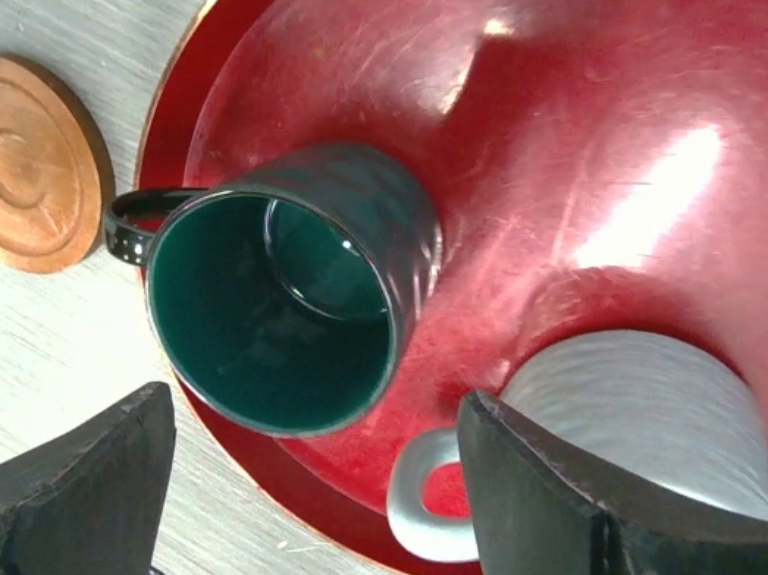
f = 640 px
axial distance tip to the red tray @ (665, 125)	10.8 cm
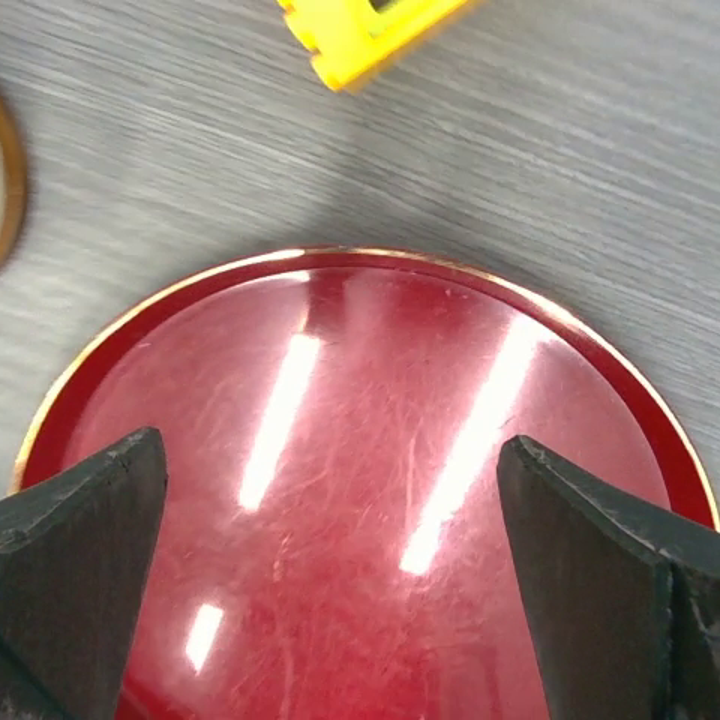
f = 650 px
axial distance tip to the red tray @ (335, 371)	9.1 cm
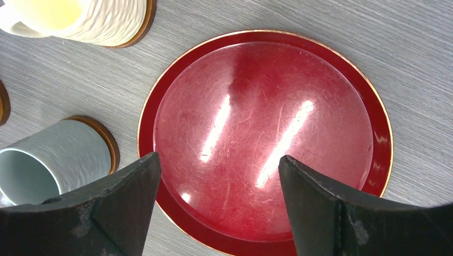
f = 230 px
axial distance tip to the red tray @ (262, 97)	12.6 cm
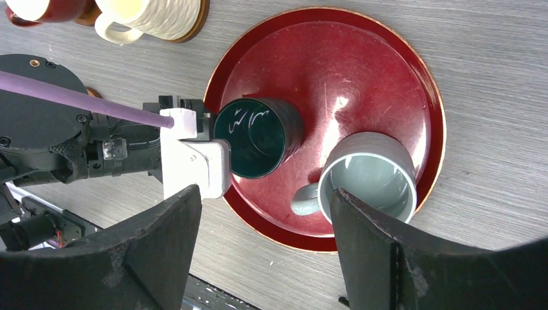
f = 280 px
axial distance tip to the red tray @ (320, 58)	22.7 cm
